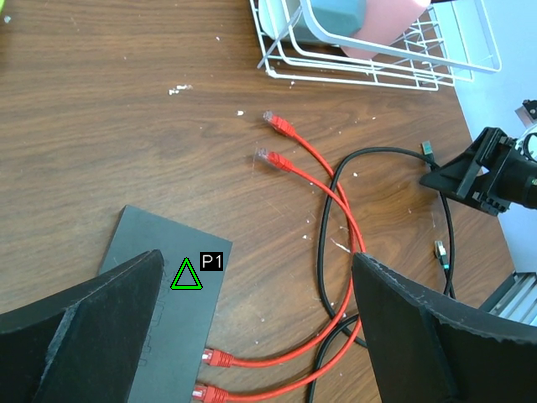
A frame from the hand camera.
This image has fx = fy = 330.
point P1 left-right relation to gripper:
Left.
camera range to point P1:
28 centimetres.
